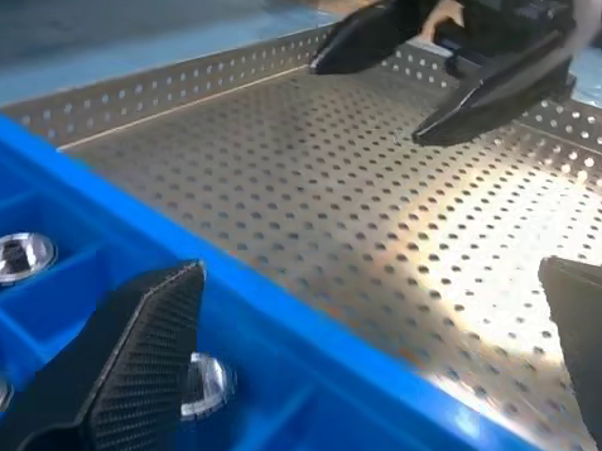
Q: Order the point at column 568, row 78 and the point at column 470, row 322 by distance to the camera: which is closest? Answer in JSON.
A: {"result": "point at column 568, row 78"}
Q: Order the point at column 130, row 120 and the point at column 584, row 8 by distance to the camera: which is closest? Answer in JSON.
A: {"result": "point at column 584, row 8"}
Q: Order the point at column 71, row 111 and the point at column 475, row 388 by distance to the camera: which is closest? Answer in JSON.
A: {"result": "point at column 475, row 388"}
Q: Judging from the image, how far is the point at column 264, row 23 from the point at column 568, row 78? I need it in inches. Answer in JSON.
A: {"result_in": 19.4}
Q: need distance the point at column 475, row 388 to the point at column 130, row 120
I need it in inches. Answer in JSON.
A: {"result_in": 12.7}
